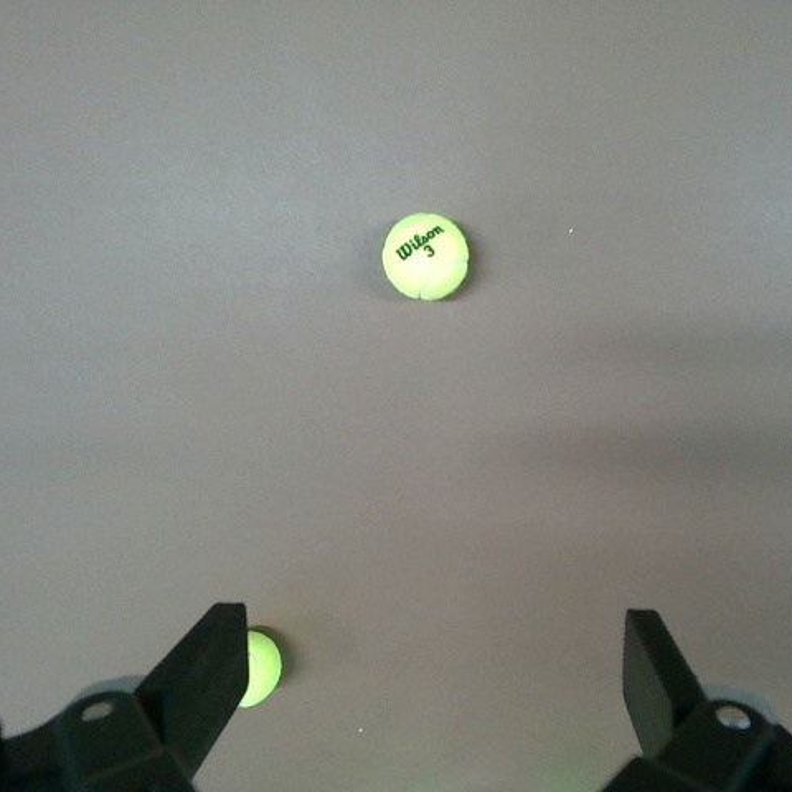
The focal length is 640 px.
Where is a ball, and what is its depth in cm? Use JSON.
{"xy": [426, 248], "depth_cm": 48.9}
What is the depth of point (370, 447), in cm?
58.8
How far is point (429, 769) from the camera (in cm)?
65.6
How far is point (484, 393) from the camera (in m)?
0.574
